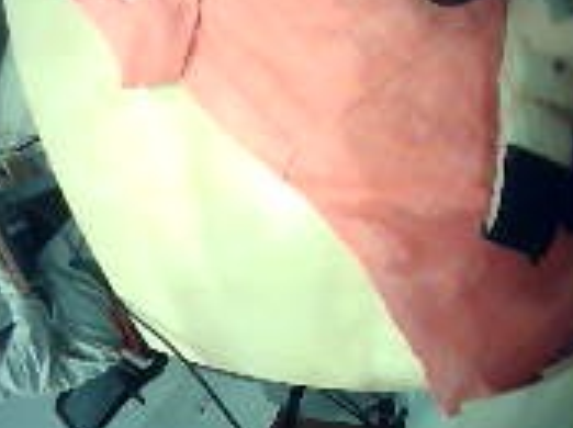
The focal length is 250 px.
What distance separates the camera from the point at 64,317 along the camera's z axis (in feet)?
2.27

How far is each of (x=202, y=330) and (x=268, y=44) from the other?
28.7cm

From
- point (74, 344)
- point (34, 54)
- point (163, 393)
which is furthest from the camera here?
point (163, 393)

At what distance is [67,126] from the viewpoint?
19.6 cm

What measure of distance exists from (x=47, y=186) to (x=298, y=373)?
1.12m

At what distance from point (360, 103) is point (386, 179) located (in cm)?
4.3

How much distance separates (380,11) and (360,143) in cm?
7.1

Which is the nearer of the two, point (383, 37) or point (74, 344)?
point (383, 37)

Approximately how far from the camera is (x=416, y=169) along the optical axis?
0.436 feet

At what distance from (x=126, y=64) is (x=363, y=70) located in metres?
0.17

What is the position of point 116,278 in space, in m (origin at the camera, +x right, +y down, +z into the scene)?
(-0.235, 0.097, 0.289)

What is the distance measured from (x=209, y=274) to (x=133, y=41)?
0.21 meters

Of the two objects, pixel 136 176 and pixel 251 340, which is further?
pixel 251 340

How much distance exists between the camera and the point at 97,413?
0.72 metres

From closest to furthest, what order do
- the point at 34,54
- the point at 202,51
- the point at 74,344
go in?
the point at 202,51 < the point at 34,54 < the point at 74,344

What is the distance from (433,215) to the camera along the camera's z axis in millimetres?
138

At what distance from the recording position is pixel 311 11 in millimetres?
110

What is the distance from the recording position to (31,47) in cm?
16.1

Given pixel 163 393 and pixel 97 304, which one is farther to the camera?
pixel 163 393

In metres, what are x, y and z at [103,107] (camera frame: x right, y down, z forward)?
(-0.162, -0.101, 0.171)

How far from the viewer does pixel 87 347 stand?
0.72 metres

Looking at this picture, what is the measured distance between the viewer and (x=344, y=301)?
0.601 feet

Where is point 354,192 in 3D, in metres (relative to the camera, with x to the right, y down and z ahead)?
(0.040, -0.012, 0.148)
